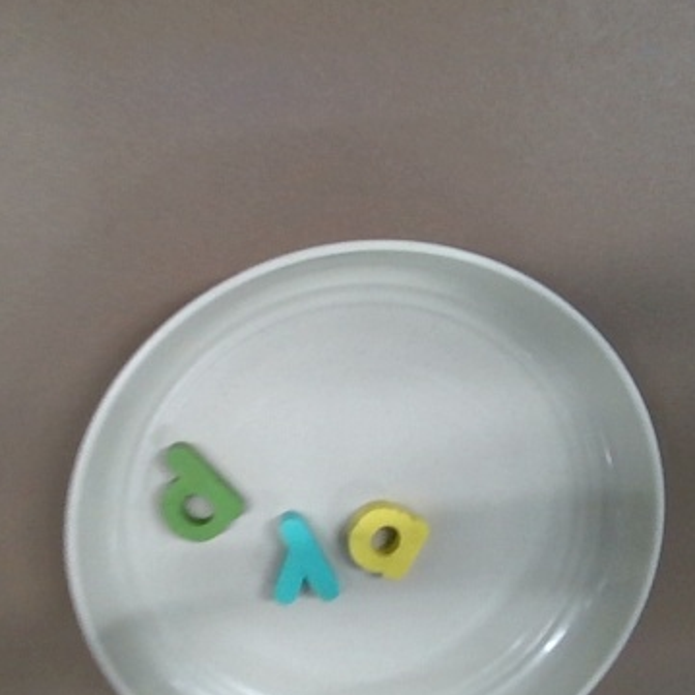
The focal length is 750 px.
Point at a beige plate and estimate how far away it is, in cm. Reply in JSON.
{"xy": [541, 362], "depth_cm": 24.8}
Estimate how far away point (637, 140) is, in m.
0.24
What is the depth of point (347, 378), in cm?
25.2
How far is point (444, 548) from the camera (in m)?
0.27
